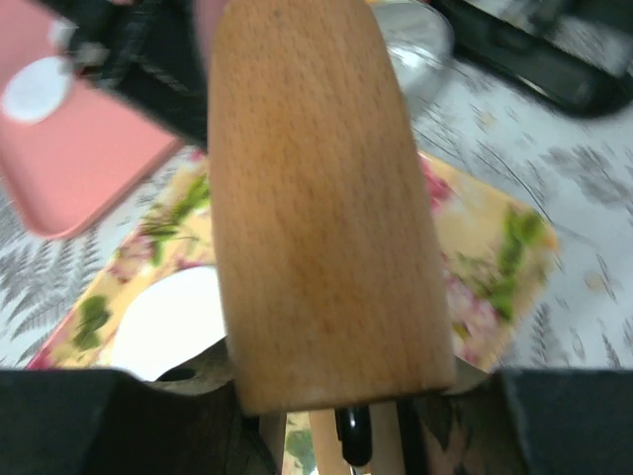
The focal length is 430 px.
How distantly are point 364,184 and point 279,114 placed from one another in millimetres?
19

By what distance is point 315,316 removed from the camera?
6.2 cm

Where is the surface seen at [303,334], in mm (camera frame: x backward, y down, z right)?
(-62, 14, -2)

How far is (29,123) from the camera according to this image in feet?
1.143

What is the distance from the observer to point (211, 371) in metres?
0.076

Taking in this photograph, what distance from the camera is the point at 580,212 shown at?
0.217 m

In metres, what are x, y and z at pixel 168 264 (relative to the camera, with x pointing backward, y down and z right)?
(-0.269, 0.017, -0.092)

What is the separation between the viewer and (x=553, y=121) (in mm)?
236

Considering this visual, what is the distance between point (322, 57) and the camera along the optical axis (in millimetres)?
74

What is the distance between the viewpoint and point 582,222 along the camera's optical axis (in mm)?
216

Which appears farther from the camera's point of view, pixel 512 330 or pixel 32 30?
pixel 32 30

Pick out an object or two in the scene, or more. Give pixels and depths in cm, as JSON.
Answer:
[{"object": "dough", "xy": [168, 317], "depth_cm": 25.6}, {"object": "wooden rolling pin", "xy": [321, 198], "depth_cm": 6.6}]

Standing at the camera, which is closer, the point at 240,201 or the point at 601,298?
the point at 240,201

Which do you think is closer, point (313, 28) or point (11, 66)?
point (313, 28)

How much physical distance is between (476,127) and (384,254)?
0.212 m

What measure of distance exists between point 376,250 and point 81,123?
0.341 meters

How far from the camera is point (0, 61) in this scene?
383 mm

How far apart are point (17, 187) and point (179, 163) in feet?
0.432
